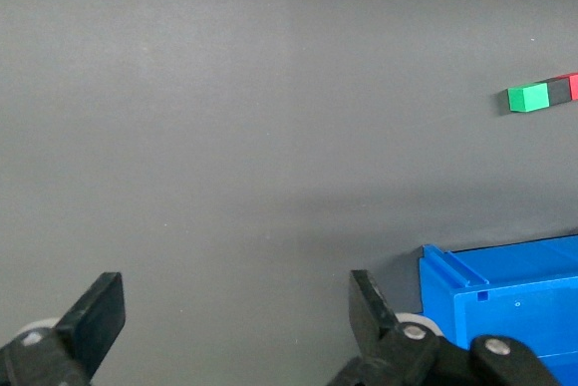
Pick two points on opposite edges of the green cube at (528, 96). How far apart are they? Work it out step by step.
Actual size ≈ 3.9 cm
Opposite edges: (527, 84), (530, 110)
Size in the image = √((530 - 527)² + (110 - 84)²) = 26 px
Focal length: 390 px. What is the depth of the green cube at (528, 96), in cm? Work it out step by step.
Depth = focal length × actual size / size in the image = 390 × 3.9 / 26 = 58.5 cm
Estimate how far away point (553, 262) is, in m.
0.532
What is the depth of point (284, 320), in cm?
62.3
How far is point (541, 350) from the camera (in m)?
0.637
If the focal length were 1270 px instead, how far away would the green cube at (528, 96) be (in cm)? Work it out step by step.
Depth = focal length × actual size / size in the image = 1270 × 3.9 / 26 = 190.5 cm
